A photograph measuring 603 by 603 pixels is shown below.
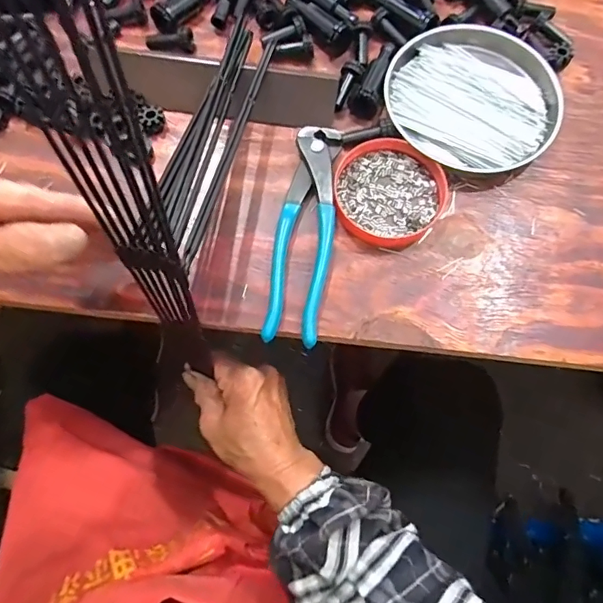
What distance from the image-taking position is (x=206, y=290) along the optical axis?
0.34m

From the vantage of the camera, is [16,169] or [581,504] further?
[581,504]

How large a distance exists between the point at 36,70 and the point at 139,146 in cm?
10.8

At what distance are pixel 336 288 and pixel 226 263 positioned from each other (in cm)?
8.1

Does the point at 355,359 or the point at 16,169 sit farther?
the point at 355,359

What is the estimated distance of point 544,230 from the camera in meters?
0.36

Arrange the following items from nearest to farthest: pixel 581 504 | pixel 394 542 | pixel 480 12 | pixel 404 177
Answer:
pixel 394 542 → pixel 404 177 → pixel 480 12 → pixel 581 504

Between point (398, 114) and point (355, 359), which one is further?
point (355, 359)

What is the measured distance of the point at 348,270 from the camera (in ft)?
1.14

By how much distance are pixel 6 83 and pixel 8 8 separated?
0.07 meters

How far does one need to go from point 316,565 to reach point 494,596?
74.8cm

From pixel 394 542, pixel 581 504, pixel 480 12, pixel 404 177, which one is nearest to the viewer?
pixel 394 542

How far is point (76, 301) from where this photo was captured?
0.34m

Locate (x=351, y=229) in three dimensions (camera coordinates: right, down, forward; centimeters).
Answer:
(3.7, -5.2, 35.1)

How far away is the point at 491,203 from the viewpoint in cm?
36.4

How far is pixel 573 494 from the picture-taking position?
106.7cm

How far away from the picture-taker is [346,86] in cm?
38.3

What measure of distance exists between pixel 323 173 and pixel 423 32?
0.502 ft

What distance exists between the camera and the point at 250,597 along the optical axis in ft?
1.25

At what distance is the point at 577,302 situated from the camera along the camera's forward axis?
341 millimetres

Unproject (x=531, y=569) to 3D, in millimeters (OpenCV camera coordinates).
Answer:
(415, 484, 868)

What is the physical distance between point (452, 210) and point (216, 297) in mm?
186

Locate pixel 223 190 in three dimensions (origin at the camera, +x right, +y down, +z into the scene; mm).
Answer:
(-59, -84, 365)
